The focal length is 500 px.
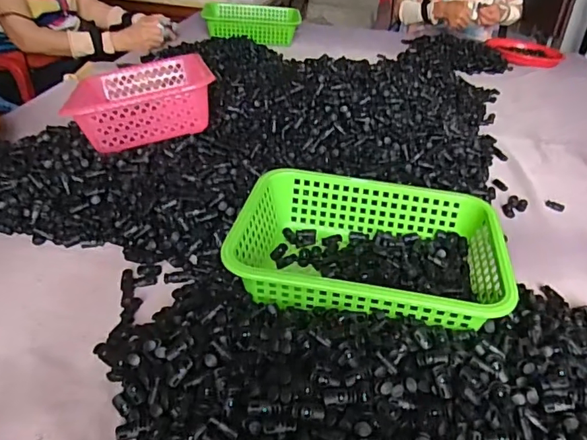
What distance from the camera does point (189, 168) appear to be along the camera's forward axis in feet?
2.400

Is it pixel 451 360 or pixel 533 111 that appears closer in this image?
pixel 451 360

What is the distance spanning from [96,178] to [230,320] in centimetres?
32.7

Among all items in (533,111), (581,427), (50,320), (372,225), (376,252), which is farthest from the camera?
(533,111)

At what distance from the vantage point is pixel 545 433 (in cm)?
41.7

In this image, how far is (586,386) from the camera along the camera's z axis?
0.451m

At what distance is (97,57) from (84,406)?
46.76 inches

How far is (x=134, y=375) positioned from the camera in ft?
1.512

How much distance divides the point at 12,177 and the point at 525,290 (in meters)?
0.697

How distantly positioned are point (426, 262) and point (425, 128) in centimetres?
30.3

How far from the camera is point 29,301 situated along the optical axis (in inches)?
22.33

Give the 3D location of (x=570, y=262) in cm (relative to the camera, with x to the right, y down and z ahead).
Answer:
(38.0, 5.8, 66.6)

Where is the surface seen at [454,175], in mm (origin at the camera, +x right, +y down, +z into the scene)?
(258, -71, 782)

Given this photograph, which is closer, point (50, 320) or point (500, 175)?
point (50, 320)

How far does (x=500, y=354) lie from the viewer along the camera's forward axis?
459mm

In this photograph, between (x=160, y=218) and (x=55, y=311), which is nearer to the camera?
(x=55, y=311)

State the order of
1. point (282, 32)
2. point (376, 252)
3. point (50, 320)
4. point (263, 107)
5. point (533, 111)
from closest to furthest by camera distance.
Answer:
point (50, 320) < point (376, 252) < point (263, 107) < point (533, 111) < point (282, 32)

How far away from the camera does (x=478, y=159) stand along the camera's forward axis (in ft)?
2.896

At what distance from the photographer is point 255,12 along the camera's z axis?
5.310 ft

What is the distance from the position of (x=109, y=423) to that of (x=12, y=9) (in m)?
1.269

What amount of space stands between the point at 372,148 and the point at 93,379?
45.8cm

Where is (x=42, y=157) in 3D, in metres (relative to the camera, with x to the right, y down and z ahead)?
(-0.359, -0.091, 0.739)

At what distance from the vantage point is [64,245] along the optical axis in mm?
643
